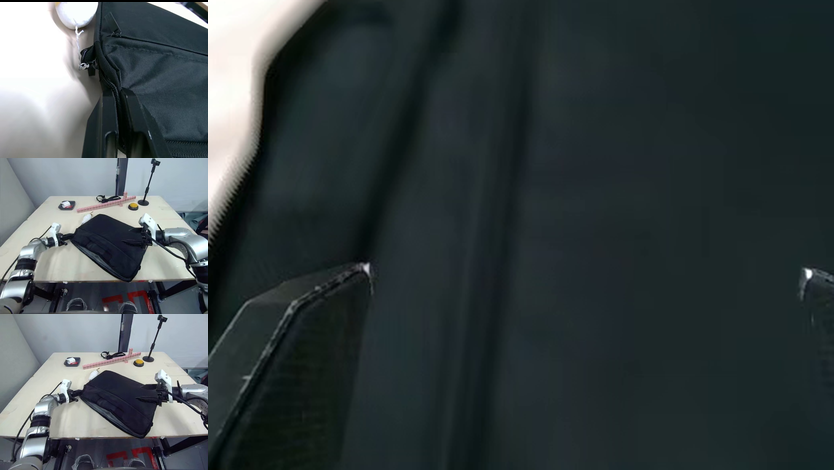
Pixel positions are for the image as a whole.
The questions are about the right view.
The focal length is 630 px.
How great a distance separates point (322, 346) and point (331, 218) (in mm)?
181

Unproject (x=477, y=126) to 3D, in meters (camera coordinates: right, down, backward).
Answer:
(-0.019, -0.045, -0.263)

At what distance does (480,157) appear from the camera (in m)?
0.255

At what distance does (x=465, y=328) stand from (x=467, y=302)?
11 mm

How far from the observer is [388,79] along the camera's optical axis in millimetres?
286

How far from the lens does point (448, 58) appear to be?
0.287 metres

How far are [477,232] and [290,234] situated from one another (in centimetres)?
7.8

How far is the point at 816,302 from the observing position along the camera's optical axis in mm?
100

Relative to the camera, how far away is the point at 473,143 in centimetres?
26.0

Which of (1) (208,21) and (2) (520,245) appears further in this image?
(1) (208,21)

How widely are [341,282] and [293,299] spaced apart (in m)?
0.011

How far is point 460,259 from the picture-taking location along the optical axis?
229 millimetres

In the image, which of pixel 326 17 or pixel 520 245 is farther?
pixel 326 17

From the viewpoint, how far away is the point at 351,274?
9.5cm

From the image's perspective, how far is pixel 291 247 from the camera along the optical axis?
249 mm

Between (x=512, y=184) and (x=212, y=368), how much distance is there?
182 millimetres

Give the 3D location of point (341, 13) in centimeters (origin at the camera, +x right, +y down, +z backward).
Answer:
(-9.1, -11.2, -31.6)

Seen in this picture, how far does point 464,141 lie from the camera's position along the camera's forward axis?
261 millimetres

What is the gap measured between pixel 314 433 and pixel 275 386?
0.036ft

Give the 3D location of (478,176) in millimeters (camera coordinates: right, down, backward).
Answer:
(-17, -23, -249)
